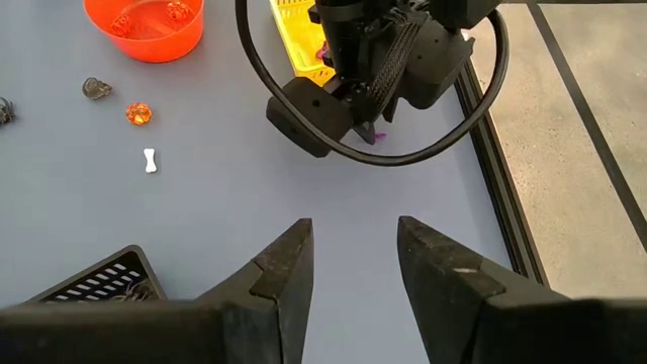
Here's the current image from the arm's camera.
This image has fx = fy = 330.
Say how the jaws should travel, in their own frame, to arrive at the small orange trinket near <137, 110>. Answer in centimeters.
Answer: 19.7 to the left, 0.5 up and 24.3 forward
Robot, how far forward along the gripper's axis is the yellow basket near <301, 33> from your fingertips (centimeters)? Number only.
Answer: 34.3
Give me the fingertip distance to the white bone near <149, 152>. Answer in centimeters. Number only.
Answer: 28.8
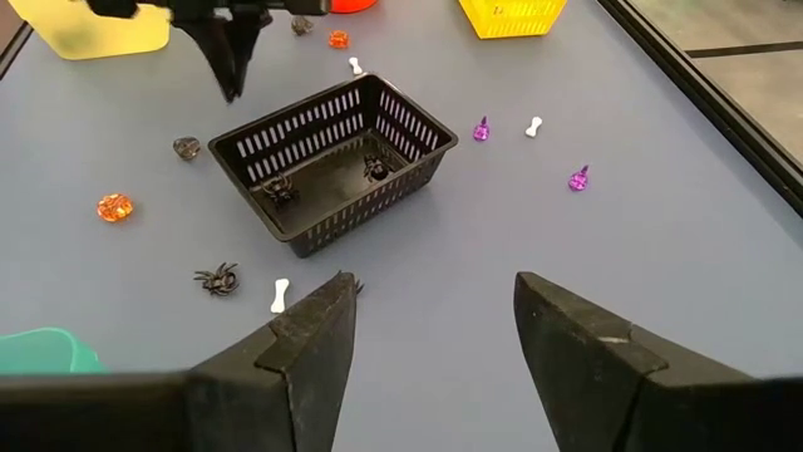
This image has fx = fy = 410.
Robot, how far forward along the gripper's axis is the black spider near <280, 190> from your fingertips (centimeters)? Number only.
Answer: 23.2
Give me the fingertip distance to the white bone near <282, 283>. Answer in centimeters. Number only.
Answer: 20.4
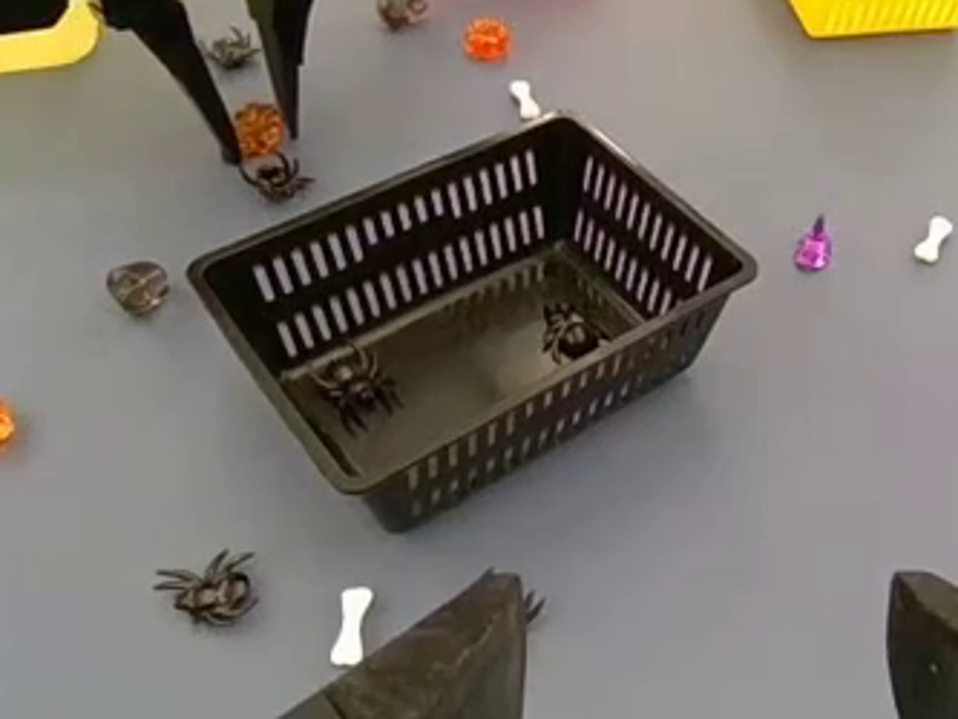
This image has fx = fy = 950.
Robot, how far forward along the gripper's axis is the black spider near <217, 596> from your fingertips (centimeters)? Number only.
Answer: 15.9
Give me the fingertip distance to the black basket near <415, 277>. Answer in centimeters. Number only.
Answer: 27.1
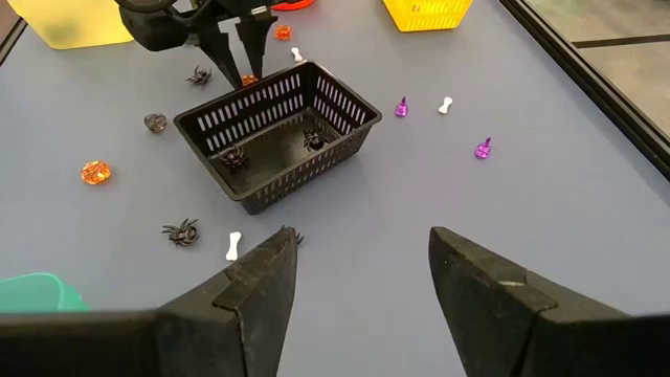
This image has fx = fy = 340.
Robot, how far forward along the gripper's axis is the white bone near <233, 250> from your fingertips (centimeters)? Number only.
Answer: 15.0
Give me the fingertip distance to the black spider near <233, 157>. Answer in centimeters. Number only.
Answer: 25.7
